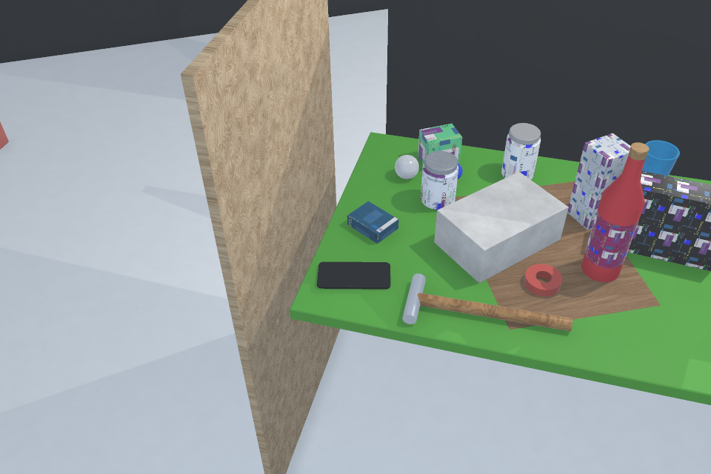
> Tell me: the spot at (658,429) or the box located at (499,226), which is nearer the camera?
The box located at (499,226).
> Which is closer to where the photo was taken from, the spot at (626,190) or the jar located at (439,179)?
The spot at (626,190).
> In this picture, how far from the camera is the ball located at (406,167)? In meters, please.
1.58 meters.
> Give me the depth of the spot at (49,58). In meters, please.
3.78 meters.
> Distance of the spot at (341,288) from the lens? In meters, please.
1.36 meters.
